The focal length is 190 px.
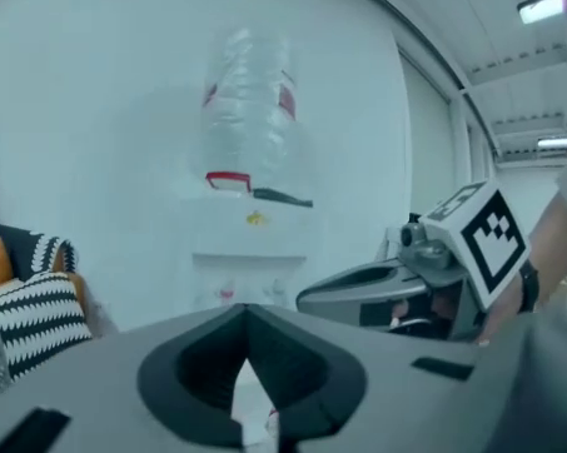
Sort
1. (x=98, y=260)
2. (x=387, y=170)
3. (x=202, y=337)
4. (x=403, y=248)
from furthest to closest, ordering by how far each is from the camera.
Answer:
(x=387, y=170), (x=98, y=260), (x=403, y=248), (x=202, y=337)

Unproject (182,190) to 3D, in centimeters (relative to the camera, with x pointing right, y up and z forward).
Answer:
(-32.9, 11.5, 55.1)

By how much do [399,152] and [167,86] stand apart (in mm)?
1248

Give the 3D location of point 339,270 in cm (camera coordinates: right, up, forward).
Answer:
(26.5, -20.8, 88.4)

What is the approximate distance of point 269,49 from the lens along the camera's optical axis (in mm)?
354

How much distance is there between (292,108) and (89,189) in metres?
0.67

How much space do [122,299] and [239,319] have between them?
0.70m

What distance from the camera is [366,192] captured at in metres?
0.91

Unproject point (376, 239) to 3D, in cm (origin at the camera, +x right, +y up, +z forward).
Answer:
(49.3, -7.3, 98.8)

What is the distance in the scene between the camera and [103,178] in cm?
42.5

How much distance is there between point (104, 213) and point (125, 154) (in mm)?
208

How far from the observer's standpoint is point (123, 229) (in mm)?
477

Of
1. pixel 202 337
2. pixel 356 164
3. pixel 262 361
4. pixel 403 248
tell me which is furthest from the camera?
pixel 356 164

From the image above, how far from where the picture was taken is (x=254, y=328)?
9.1 cm

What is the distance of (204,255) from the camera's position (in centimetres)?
32.1

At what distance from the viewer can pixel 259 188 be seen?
0.39 m

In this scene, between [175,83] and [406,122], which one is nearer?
[175,83]

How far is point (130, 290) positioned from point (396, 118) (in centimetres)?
161.0

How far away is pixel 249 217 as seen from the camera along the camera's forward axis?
13.33 inches

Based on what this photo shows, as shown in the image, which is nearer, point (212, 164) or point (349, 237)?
point (212, 164)

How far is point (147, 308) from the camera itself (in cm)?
53.9

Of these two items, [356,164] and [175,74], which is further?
[356,164]

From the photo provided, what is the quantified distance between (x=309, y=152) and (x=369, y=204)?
0.43 meters
